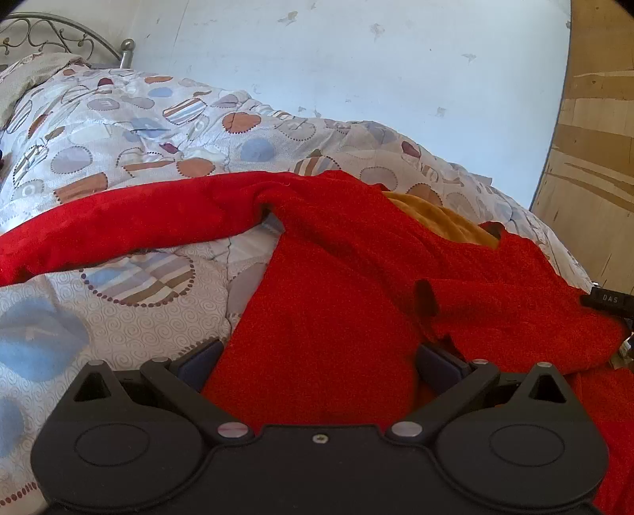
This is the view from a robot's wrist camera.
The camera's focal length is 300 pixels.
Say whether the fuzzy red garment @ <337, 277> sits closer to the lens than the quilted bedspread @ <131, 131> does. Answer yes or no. Yes.
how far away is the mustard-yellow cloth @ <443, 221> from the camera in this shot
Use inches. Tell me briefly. The depth is 11.9 inches.
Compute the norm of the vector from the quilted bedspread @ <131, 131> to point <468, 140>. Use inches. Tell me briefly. I'd say 49.8 inches.
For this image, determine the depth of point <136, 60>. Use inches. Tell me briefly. 41.6 inches.
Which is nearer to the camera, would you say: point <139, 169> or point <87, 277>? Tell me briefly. Point <87, 277>, it seems.
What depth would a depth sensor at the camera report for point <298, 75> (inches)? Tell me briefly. Roughly 42.4 inches.
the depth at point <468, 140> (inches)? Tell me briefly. Maybe 43.3 inches.
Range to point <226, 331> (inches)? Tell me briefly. Its depth is about 5.6 inches.
